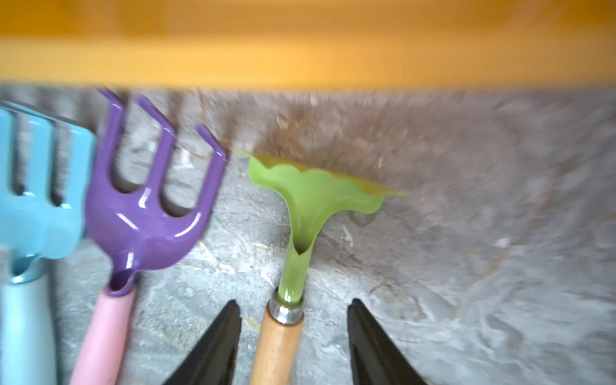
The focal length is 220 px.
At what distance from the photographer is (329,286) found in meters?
0.130

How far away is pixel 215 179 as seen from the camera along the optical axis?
12.4 centimetres

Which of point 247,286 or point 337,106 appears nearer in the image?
point 337,106

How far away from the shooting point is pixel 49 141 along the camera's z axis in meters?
0.131

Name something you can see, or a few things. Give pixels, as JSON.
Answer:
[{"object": "hand rake", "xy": [313, 196]}]

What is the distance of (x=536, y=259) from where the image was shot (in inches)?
4.56

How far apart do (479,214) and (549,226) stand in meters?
0.035

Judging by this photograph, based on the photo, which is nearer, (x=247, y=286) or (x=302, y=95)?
(x=302, y=95)

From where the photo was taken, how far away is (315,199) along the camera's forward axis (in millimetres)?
107

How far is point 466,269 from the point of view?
0.395 ft

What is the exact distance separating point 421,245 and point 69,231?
21.3 cm

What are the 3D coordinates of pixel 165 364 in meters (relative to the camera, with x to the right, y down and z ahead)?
(-0.092, 0.116, 0.152)

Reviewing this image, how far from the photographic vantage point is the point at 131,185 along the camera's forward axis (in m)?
0.133

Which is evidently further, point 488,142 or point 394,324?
point 394,324

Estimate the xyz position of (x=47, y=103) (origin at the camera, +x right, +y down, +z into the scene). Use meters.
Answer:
(-0.150, -0.049, 0.130)

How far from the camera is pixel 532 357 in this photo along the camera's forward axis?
12.5 centimetres

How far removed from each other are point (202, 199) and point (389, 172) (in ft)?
0.351

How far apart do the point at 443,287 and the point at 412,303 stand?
0.019 m
